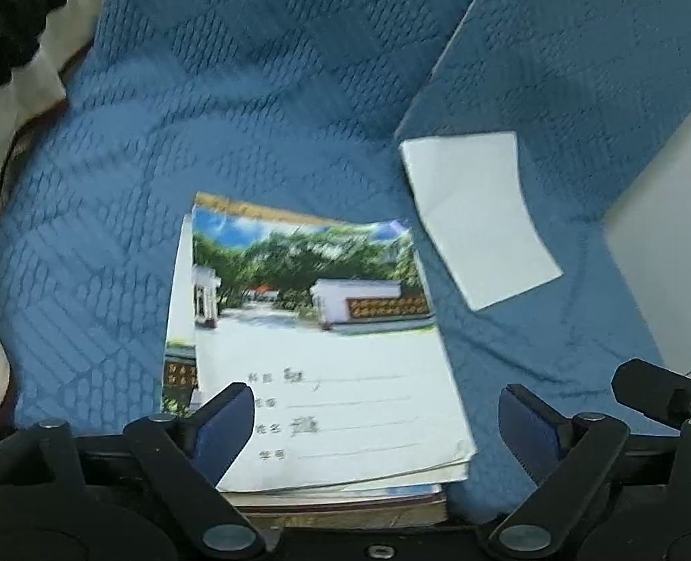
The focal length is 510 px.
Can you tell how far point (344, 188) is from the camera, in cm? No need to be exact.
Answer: 52 centimeters
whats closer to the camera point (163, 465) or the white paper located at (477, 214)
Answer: point (163, 465)
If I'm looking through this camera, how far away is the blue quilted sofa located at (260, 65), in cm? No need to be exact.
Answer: 51 centimeters
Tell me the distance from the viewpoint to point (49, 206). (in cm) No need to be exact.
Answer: 36 centimeters
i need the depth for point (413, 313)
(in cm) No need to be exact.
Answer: 39 centimeters
